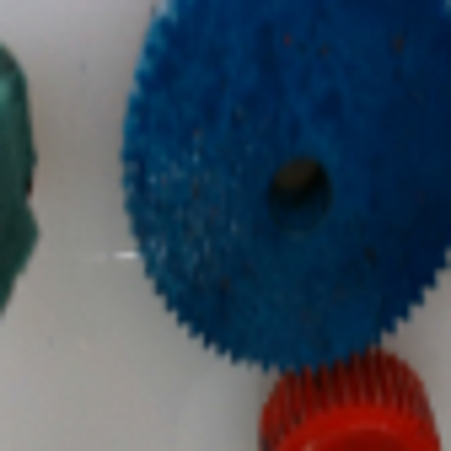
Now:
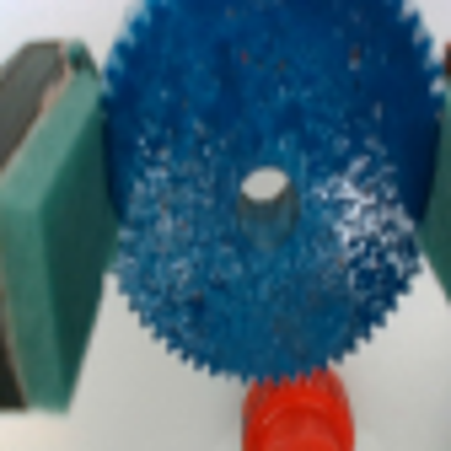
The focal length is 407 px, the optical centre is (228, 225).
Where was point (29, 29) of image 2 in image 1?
out of view
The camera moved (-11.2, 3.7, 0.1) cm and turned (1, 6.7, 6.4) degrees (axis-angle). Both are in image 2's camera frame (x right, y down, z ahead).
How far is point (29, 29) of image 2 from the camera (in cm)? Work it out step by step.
Same point in image 1: out of view, so can't triangulate
Depth by eye ≈ 29.7 cm
